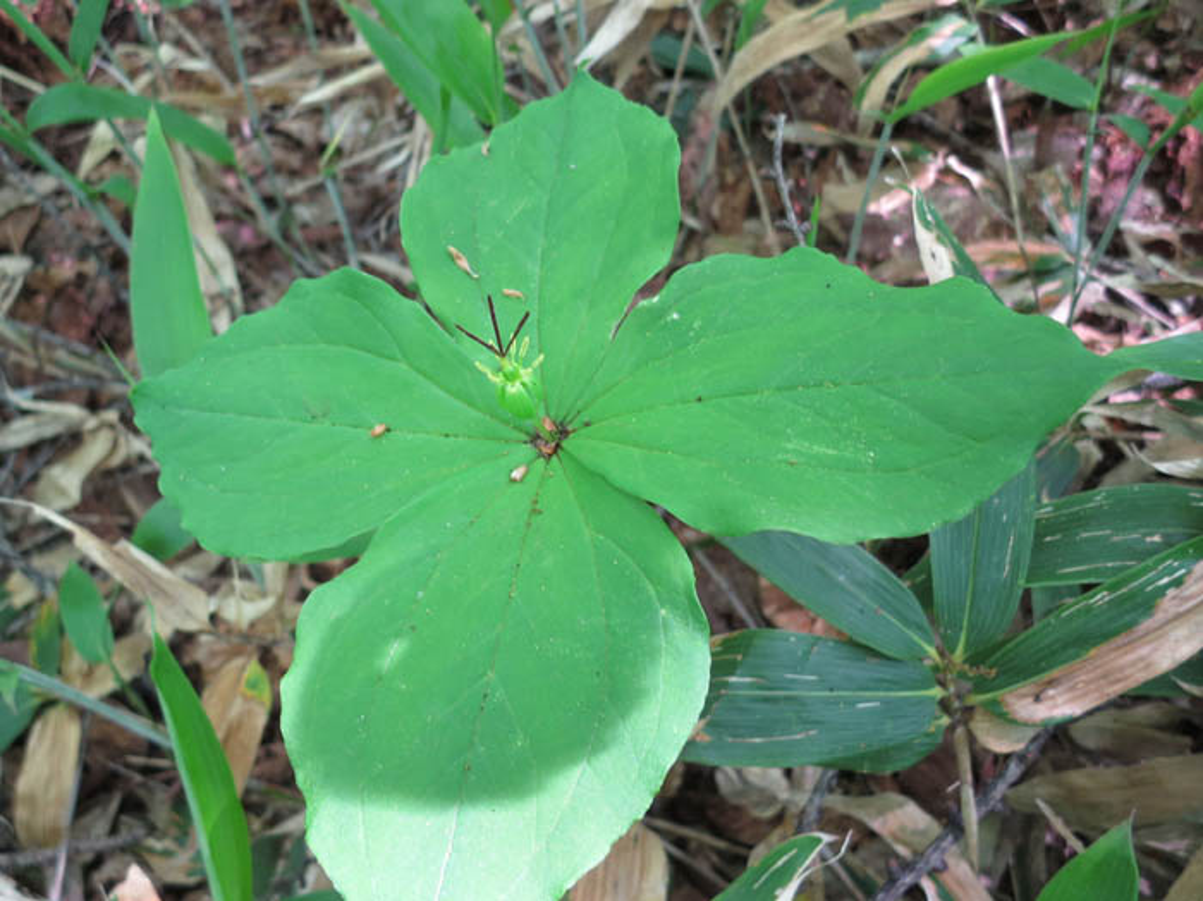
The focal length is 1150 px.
> Determine whether the broad green leaf near column 822, row 398 is narrower than 2.6 inches. (yes/no)
yes
> How much distance separates the camera from the dry brown leaf near column 909, row 836?
10 inches
> Which sits closer to the camera, the broad green leaf near column 822, row 398 or the dark dry stick near column 782, row 179, in this frame?
the broad green leaf
> How long is the broad green leaf near column 822, row 398?
4 inches
> Tell me how far it is between the dark dry stick near column 782, row 179 and the dry brown leaf near column 909, row 836.
6 inches
